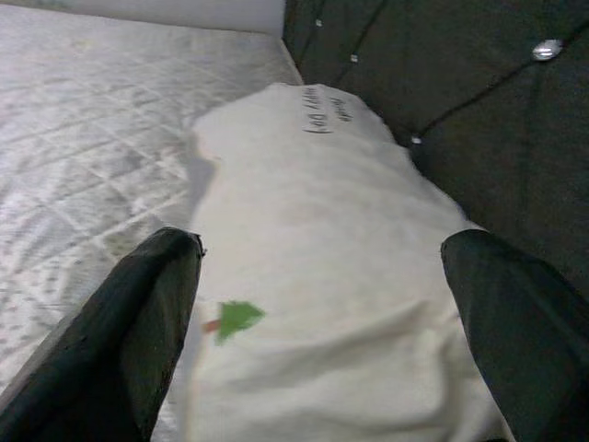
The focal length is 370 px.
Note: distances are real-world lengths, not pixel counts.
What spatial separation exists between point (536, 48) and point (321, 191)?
23.2 cm

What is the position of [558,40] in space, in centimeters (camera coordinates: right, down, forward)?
(22.1, -14.9, 31.5)

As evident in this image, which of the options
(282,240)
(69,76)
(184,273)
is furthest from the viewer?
(69,76)

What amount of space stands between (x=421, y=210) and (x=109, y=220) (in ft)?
1.440

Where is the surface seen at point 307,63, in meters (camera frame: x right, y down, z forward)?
(0.034, -0.405, 0.977)

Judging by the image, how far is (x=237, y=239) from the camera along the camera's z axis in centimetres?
33.9

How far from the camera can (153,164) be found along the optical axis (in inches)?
26.15

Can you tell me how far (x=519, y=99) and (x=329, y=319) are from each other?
0.272 m

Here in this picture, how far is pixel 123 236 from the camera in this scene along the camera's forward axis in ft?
1.750

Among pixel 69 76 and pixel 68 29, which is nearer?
pixel 69 76

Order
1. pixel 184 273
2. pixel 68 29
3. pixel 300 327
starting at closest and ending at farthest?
pixel 184 273 → pixel 300 327 → pixel 68 29

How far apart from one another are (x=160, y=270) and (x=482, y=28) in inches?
17.58

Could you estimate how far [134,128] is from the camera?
0.740 metres

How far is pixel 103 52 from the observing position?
975mm

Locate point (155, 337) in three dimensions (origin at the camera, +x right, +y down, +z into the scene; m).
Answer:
(-0.026, 0.023, 0.071)

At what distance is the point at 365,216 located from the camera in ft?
1.133

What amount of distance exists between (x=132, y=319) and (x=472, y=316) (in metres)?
0.075

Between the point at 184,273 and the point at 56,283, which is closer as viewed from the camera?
the point at 184,273

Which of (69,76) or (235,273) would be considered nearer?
(235,273)

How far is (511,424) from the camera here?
0.075 meters

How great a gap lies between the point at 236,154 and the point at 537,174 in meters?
0.310

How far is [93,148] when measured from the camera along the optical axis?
67.0 cm

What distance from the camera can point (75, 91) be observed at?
809mm
